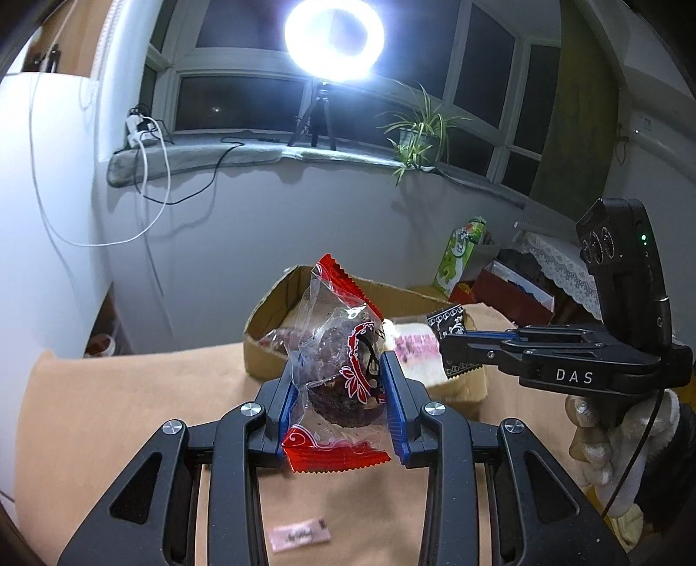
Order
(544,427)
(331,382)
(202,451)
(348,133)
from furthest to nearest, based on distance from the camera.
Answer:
1. (348,133)
2. (544,427)
3. (331,382)
4. (202,451)

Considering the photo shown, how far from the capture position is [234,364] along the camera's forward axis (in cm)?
28.2

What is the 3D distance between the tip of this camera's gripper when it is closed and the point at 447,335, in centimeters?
9.0

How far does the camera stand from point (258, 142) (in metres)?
0.630

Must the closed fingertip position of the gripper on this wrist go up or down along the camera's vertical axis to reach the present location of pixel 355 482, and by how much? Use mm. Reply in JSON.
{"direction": "down", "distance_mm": 141}

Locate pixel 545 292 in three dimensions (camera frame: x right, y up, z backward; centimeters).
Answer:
(77.7, -1.2, -81.1)

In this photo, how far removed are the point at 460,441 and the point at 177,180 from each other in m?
0.653

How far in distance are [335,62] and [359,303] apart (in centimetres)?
70.8

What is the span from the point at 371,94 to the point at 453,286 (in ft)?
3.679

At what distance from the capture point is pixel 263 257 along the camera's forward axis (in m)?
0.687

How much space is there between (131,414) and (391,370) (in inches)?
10.64

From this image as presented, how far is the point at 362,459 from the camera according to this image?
8.7 centimetres

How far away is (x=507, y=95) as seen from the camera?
1.419 m

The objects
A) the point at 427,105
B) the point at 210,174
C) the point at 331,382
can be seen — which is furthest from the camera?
the point at 427,105

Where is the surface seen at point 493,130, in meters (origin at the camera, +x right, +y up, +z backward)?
(1.181, 1.243, -1.576)

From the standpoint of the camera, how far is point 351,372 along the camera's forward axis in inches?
3.52

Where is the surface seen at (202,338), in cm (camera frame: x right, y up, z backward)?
(-43.6, -15.3, -74.1)

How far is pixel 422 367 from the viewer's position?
0.930ft

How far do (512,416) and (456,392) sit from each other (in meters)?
0.103

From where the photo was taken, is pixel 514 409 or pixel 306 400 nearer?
pixel 306 400

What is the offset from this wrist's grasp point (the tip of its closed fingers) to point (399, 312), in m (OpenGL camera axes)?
(0.082, 0.001, -0.250)

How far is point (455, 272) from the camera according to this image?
0.944m

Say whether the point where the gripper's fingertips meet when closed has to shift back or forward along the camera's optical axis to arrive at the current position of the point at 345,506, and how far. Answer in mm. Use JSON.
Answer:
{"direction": "forward", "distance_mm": 45}

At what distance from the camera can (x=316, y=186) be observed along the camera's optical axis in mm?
639

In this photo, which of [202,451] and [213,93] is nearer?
[202,451]

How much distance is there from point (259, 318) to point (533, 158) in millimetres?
2283

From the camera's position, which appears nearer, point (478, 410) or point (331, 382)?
point (331, 382)
